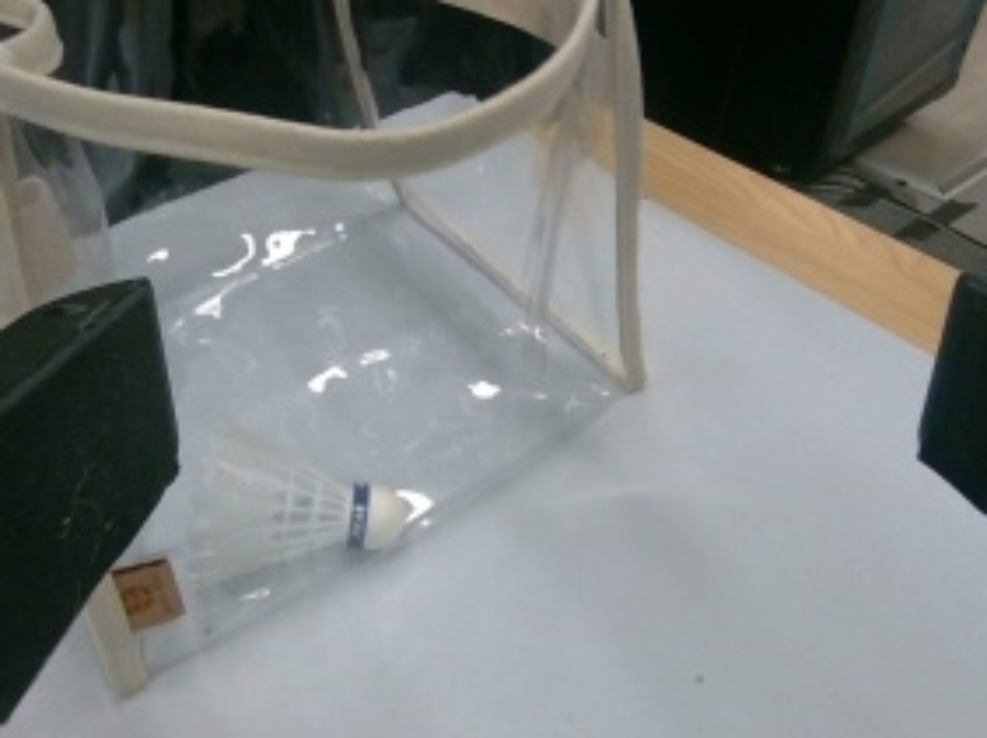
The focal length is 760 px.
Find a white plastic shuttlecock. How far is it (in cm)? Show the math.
Pixel: (278, 512)
Opposite edges: (197, 512), (411, 512)
Size in pixels = 411 - 197 = 214 px
True size ~ 9.2 cm
Depth = focal length * true size / size in pixels = 760 * 9.2 / 214 = 32.7 cm
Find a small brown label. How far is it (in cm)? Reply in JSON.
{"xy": [145, 582], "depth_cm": 25.0}
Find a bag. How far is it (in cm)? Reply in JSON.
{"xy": [243, 75], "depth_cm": 40.6}
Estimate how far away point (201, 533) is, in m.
0.314
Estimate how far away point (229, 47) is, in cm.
39.2
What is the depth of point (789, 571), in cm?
29.1
